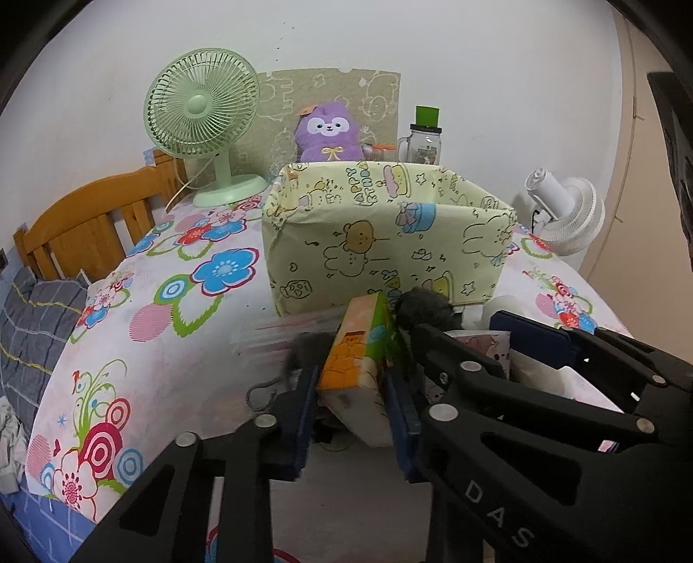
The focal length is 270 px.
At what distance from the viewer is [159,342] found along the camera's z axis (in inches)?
7.77

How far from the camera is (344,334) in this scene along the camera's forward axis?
5.00 inches

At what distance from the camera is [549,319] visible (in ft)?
0.73

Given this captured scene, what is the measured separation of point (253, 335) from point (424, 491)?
147mm

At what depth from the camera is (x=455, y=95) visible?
1.702 feet

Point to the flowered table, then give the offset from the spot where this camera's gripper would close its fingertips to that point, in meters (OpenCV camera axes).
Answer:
(182,338), offset (-0.149, -0.003, 0.073)

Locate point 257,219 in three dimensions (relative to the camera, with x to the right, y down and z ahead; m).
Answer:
(-0.145, -0.131, 0.391)

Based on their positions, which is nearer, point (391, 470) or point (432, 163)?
point (391, 470)

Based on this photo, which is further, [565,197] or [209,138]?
[565,197]

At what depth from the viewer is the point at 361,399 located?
103 mm

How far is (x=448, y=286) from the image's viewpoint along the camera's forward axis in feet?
0.70

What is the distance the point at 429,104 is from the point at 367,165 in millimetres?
487

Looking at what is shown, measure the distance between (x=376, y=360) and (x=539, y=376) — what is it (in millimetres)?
109

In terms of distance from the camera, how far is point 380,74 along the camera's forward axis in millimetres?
474

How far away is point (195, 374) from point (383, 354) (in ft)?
0.49

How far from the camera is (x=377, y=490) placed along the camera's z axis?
122 millimetres

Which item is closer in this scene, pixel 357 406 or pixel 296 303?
pixel 357 406

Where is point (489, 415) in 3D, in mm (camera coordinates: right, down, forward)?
(39, 32, 63)

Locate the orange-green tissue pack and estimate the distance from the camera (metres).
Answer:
(353,351), 0.116 metres
